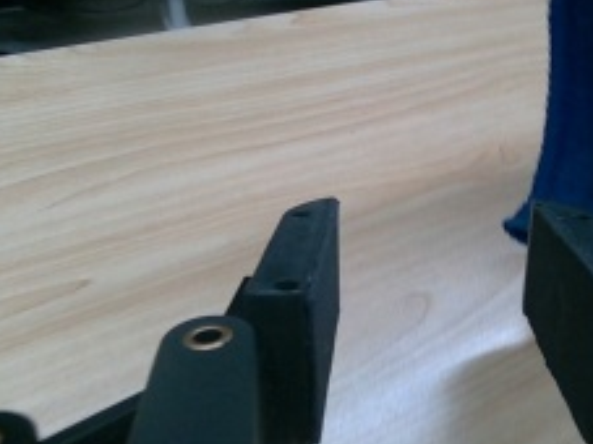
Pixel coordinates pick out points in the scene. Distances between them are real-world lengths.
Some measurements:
The vector from the spot at pixel 448,152 to the spot at pixel 178,61 has a length of 16.4 cm.
From the spot at pixel 304,92 to the spot at pixel 116,220 it is 12.6 cm.
Looking through the camera, the spot at pixel 11,22 is about 161.2 cm away.
The distance from the camera to the spot at pixel 531,429 is 18.4 cm.
By my estimate, the spot at pixel 304,92 is 31.9 cm from the camera.
The spot at pixel 178,61 lies at roughly 33.9 cm from the camera.
Along the optical axis, the spot at pixel 448,152 lies beyond the spot at pixel 474,249 by 4.5 cm.
